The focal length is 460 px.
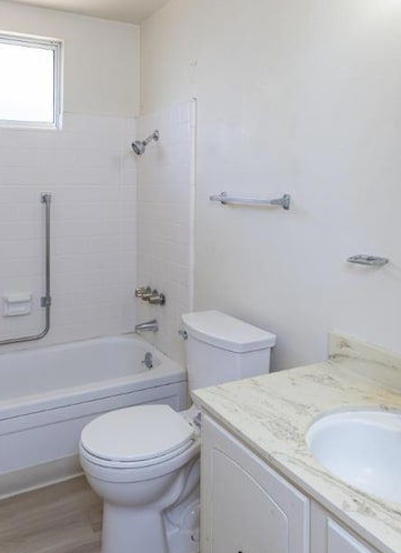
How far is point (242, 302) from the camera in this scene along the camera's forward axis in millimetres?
2162

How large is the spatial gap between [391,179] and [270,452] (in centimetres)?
88

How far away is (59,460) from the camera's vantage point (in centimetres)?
238

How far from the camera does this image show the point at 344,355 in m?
1.62

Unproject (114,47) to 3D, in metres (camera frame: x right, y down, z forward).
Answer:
(-0.58, -1.55, 2.99)

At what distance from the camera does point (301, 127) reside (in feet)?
5.70

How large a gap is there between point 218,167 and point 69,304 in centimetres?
145

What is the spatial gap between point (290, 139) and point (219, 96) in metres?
0.60

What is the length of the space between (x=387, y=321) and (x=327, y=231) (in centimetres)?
37

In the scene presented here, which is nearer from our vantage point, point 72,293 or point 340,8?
point 340,8

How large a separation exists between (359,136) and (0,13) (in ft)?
7.62

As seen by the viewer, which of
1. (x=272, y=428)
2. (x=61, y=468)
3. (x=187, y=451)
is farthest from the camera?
(x=61, y=468)

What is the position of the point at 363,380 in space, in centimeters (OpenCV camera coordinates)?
(52, 32, 154)

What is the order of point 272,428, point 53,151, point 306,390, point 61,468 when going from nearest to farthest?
point 272,428 → point 306,390 → point 61,468 → point 53,151

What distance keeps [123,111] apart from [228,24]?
119 centimetres

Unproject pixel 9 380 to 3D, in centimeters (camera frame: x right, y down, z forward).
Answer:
(-117, 62, 283)

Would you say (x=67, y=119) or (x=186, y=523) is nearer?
(x=186, y=523)

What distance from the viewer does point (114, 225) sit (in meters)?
3.17

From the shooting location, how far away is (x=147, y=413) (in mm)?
2002

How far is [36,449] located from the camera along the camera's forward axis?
7.57 feet

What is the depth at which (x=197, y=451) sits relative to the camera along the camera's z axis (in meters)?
1.83

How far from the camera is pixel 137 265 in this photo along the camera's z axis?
325 centimetres

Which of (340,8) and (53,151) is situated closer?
(340,8)
